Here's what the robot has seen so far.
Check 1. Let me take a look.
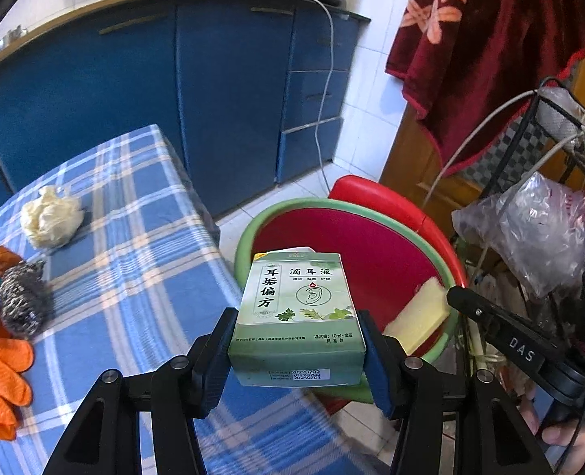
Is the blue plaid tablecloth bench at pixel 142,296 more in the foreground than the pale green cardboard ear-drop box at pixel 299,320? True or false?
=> False.
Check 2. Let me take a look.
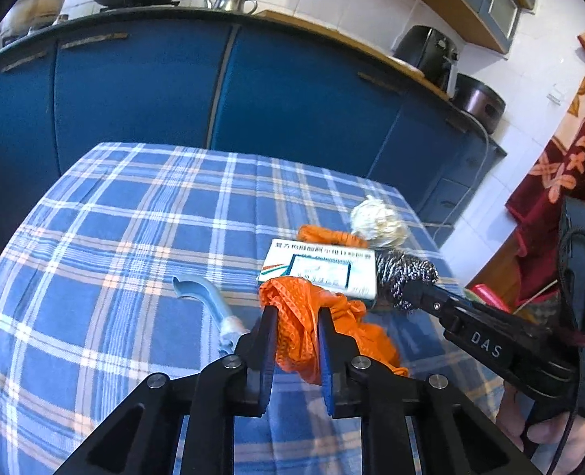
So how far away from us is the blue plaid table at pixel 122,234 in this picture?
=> The blue plaid table at pixel 122,234 lies at roughly 0.195 m from the camera.
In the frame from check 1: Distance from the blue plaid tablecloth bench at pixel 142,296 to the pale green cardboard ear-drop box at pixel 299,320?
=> A straight line from the pale green cardboard ear-drop box at pixel 299,320 to the blue plaid tablecloth bench at pixel 142,296 would be 0.112 m long.
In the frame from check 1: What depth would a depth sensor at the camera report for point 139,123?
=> The depth of point 139,123 is 0.469 m.
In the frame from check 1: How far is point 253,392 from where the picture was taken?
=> The camera is separated from point 253,392 by 0.118 m.
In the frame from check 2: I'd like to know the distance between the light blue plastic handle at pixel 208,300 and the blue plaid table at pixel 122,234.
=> The light blue plastic handle at pixel 208,300 and the blue plaid table at pixel 122,234 are 0.113 m apart.
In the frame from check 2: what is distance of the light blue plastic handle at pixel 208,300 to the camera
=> Judging by eye, the light blue plastic handle at pixel 208,300 is 0.167 m from the camera.
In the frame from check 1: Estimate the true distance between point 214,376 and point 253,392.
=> The vector from point 214,376 to point 253,392 has a length of 0.058 m.
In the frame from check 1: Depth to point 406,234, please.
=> Seen from the camera, point 406,234 lies at a depth of 0.321 m.
